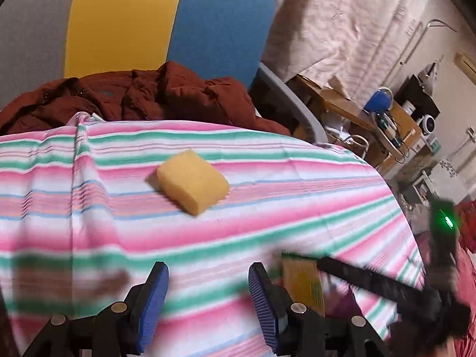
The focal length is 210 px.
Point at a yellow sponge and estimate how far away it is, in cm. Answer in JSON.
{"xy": [193, 180], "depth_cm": 22.4}
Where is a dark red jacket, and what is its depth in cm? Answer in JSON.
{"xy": [144, 97], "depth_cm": 50.2}
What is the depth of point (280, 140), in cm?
36.3
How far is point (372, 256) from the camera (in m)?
0.30
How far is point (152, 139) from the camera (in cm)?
28.1
